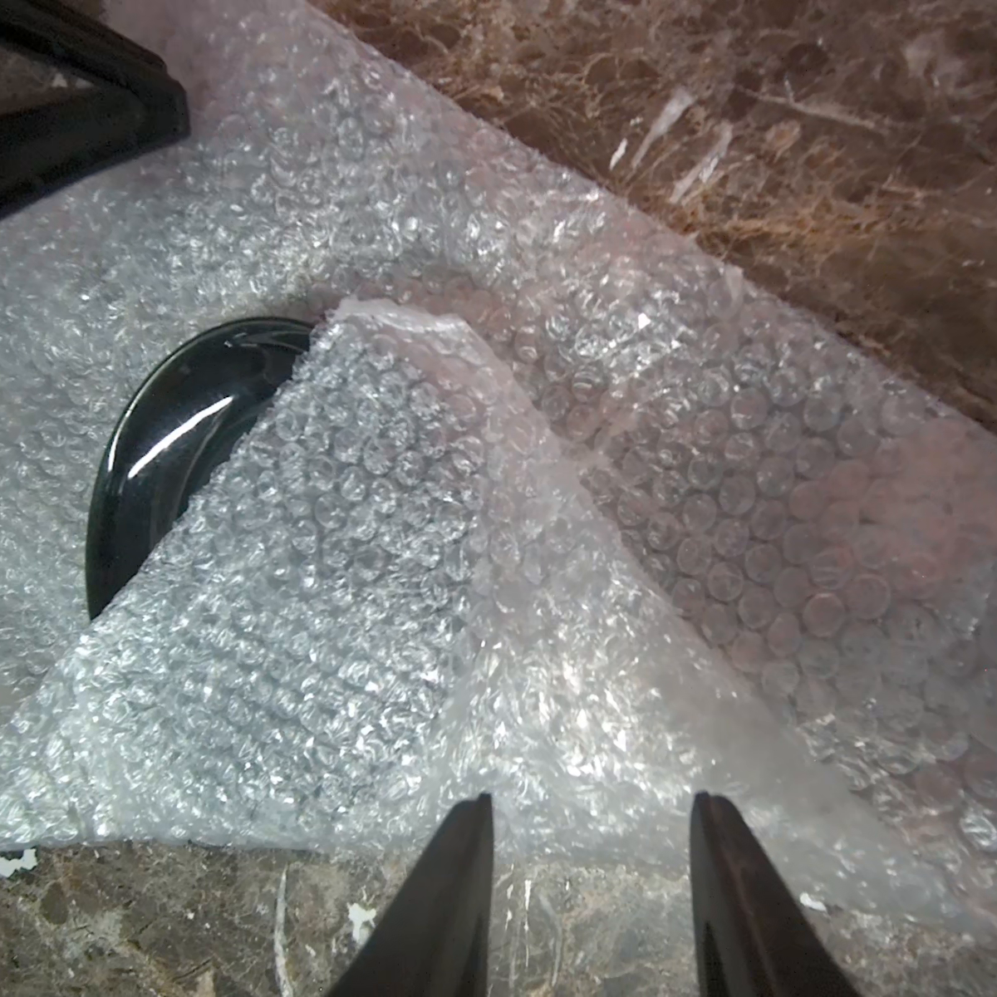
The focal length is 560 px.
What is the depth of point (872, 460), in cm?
14.4
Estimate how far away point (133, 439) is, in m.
0.187
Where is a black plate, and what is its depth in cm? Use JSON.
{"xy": [205, 392], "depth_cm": 18.3}
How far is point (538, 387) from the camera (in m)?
0.168
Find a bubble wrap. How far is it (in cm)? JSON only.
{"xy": [665, 562], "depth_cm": 15.8}
